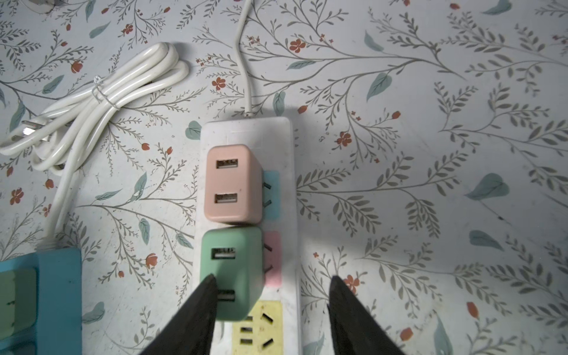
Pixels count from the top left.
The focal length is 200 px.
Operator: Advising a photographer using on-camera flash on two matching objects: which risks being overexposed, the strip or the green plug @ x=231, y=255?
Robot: the green plug
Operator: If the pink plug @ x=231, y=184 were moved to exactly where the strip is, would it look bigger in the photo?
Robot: no
